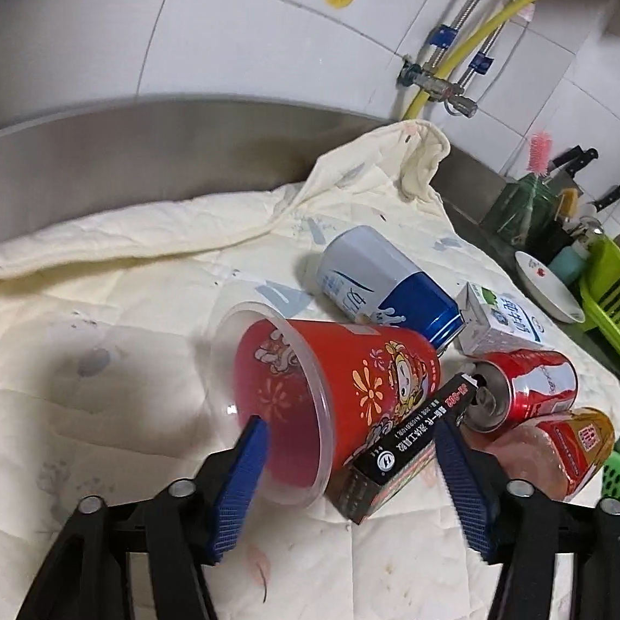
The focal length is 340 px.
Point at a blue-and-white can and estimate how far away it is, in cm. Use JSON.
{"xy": [383, 289], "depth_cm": 22.7}
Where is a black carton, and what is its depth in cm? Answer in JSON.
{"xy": [404, 453], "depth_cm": 15.3}
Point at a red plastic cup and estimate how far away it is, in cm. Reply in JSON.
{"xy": [329, 388], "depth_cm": 11.8}
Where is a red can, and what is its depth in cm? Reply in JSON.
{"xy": [524, 388], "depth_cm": 20.9}
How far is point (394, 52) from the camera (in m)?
0.332
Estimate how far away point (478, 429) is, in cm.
23.0
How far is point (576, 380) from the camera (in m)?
0.249
